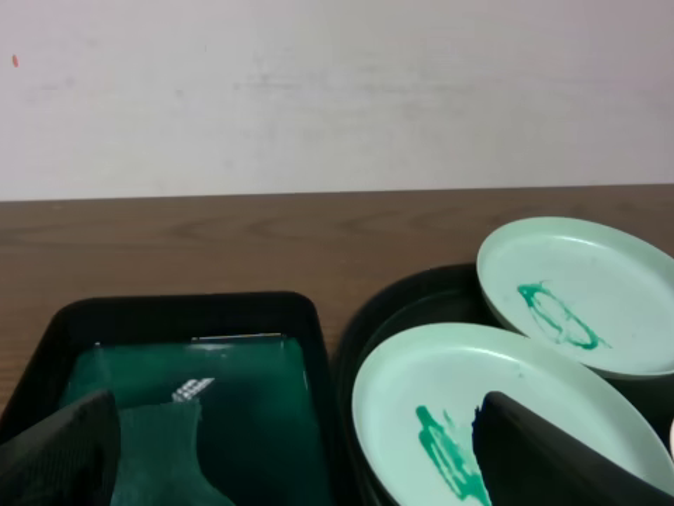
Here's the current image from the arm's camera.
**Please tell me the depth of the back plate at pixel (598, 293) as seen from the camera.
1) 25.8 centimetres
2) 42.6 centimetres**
2

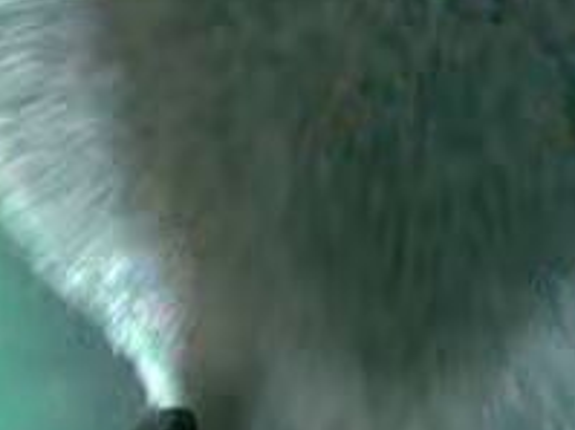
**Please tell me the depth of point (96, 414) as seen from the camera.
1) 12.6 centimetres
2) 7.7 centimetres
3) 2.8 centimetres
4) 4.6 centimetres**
1

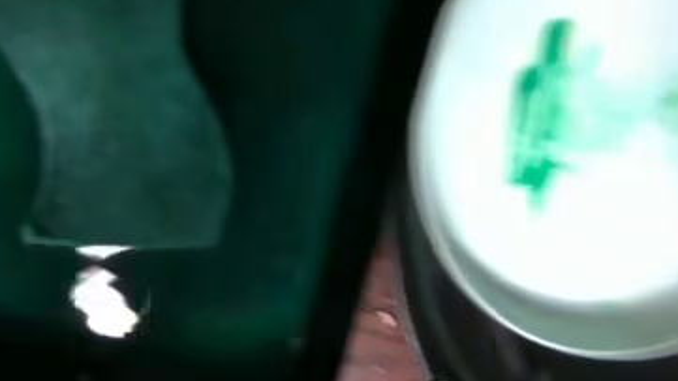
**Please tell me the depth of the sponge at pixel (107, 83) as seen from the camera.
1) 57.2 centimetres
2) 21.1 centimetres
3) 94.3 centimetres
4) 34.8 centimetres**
2

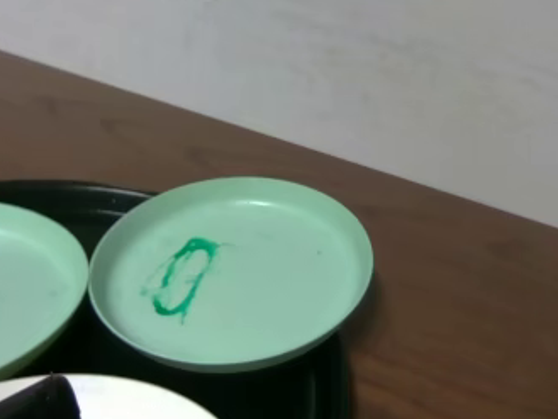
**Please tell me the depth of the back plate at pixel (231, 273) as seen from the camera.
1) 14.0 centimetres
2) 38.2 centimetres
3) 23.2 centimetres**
2

